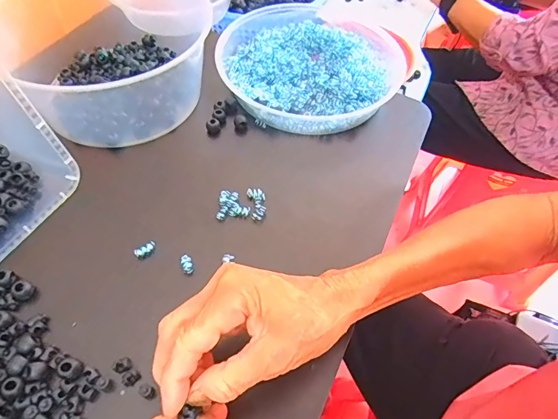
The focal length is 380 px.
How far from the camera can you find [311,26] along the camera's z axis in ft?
1.690

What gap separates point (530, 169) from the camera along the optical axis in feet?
2.500

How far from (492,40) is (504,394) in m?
0.578

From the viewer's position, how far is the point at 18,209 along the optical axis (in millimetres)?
354

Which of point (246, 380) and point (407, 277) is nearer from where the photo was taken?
point (246, 380)

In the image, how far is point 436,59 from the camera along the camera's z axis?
0.989 metres

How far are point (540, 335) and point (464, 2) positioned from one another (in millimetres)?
626

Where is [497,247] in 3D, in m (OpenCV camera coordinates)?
(0.174, 0.030, 0.304)

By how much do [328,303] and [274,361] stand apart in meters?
0.048

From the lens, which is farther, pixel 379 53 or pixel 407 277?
pixel 379 53

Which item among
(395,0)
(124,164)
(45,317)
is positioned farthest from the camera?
(395,0)

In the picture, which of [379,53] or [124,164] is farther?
[379,53]

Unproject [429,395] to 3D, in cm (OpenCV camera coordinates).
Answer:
(18.7, 23.0, 47.6)

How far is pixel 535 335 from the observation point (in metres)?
0.704

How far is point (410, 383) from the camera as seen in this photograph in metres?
0.487

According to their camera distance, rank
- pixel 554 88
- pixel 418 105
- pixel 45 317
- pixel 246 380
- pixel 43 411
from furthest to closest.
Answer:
pixel 554 88 > pixel 418 105 > pixel 45 317 > pixel 43 411 > pixel 246 380

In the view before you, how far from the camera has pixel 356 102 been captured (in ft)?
1.479

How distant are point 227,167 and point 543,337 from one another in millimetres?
663

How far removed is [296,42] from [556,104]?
1.719ft

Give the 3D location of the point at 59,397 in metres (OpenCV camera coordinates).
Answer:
(-0.158, 0.135, 0.279)

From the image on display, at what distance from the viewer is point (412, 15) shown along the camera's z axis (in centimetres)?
79.5

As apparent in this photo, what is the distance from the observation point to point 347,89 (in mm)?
454

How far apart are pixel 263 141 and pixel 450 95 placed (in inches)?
20.59
